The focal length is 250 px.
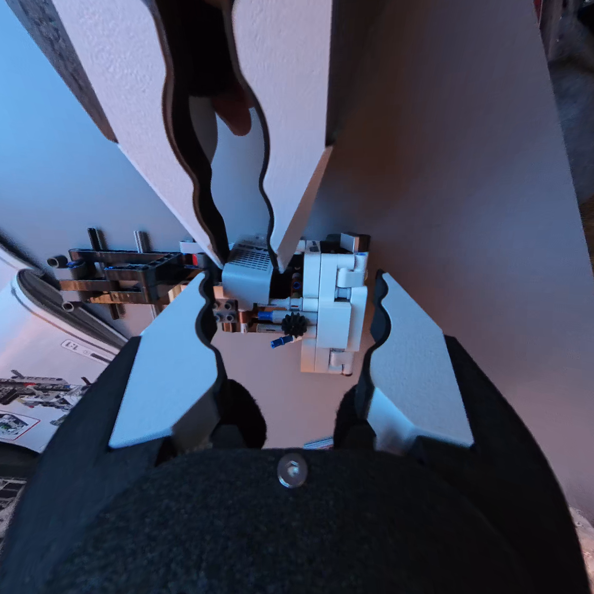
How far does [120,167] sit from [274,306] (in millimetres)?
138

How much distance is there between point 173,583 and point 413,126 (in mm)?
208

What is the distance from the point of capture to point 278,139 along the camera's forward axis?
0.259 feet

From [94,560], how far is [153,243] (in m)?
0.179

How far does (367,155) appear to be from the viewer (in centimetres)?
15.9

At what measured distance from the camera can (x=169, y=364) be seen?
0.077m

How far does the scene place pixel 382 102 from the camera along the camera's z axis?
0.486ft

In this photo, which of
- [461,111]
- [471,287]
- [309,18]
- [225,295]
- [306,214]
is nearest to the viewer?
[309,18]

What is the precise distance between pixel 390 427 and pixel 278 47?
10.4 centimetres

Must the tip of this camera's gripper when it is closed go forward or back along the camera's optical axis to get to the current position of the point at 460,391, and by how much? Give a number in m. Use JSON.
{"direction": "back", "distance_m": 0.083}

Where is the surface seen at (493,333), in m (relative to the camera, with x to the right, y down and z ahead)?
(0.164, 0.030, 0.208)

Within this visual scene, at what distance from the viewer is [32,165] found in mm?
162

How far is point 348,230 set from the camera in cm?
17.7

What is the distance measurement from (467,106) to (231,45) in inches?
6.03

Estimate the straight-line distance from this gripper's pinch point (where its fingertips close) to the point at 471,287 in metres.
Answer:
0.141

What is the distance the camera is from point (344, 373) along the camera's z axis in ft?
0.500

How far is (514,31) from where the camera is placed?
5.32 inches

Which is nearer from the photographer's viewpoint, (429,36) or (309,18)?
(309,18)

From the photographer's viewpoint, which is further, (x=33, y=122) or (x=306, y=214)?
(x=33, y=122)

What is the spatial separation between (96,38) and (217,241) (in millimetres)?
66

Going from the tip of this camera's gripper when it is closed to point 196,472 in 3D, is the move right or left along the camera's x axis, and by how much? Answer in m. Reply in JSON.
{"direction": "left", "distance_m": 0.020}

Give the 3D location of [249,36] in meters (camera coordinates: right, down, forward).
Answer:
(-0.012, -0.066, 0.063)

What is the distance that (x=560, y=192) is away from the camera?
16.6 centimetres

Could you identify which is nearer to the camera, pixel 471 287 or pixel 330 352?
pixel 330 352

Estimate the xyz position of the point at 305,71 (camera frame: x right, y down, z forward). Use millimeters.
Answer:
(2, -61, 67)

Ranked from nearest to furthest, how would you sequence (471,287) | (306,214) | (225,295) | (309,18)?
(309,18)
(306,214)
(225,295)
(471,287)

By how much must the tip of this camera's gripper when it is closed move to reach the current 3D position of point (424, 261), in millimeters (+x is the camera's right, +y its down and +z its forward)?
(95, -12, 32)
